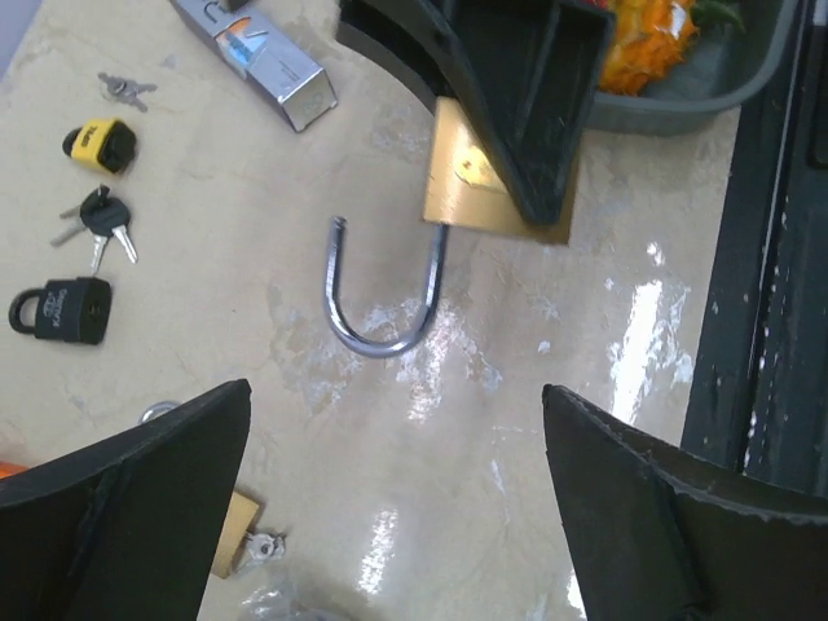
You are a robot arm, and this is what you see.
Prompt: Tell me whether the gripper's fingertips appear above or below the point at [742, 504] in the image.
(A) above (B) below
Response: A

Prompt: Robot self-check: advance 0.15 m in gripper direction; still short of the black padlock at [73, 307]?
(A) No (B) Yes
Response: B

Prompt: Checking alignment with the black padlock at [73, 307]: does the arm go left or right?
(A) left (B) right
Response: A

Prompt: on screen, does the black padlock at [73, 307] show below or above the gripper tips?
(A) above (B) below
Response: A

